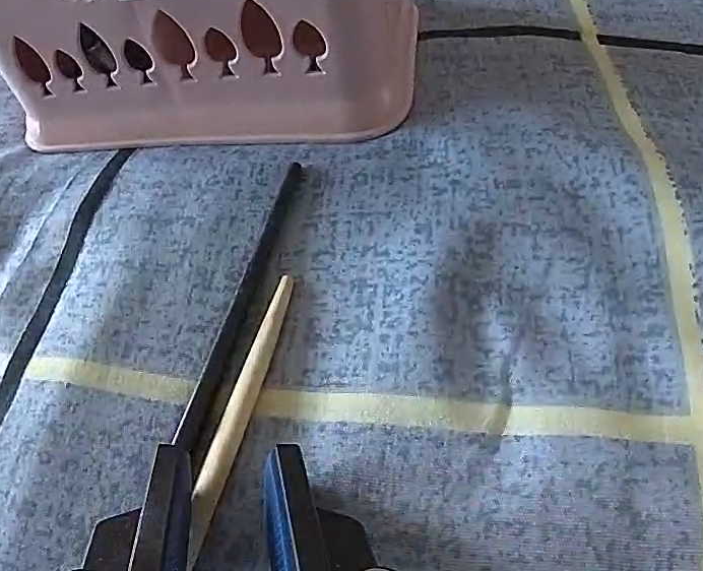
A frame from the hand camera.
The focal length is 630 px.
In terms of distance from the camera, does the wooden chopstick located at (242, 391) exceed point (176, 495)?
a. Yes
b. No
a

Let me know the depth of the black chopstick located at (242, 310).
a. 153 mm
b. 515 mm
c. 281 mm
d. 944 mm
a

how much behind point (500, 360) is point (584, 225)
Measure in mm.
21 mm

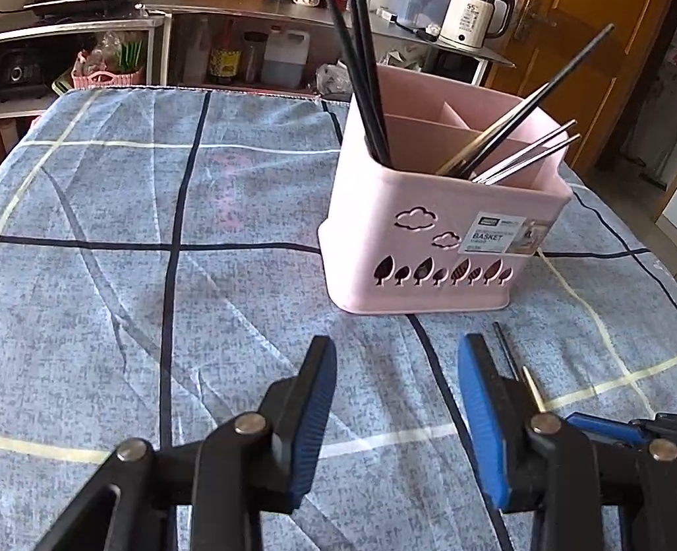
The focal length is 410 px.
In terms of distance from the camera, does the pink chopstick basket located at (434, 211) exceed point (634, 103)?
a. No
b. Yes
a

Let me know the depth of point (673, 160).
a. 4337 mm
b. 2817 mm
b

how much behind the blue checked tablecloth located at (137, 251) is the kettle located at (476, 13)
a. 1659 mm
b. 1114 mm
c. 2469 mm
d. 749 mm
d

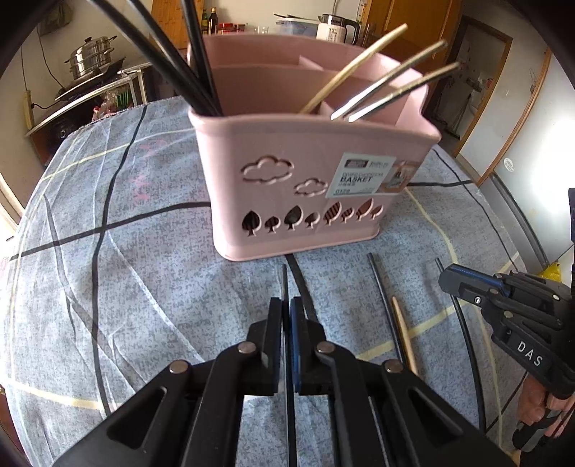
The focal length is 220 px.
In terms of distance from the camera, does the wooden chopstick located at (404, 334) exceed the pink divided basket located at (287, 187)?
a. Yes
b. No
a

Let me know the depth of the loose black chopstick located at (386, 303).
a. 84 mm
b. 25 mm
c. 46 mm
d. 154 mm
d

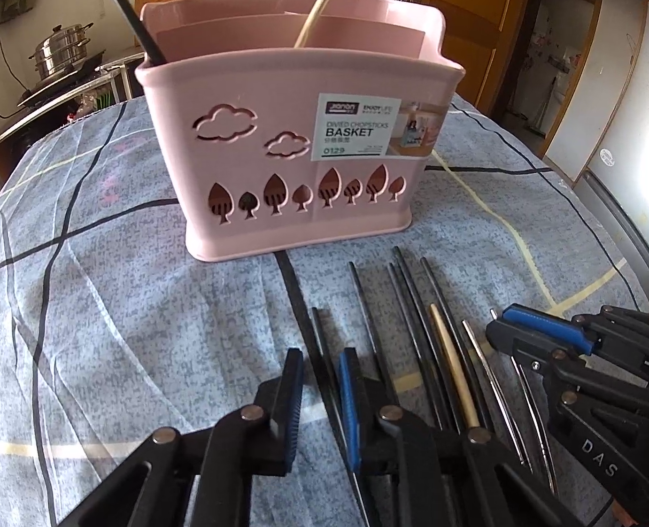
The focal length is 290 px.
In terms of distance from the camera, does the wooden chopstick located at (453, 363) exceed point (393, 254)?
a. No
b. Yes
a

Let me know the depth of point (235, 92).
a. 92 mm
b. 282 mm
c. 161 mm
a

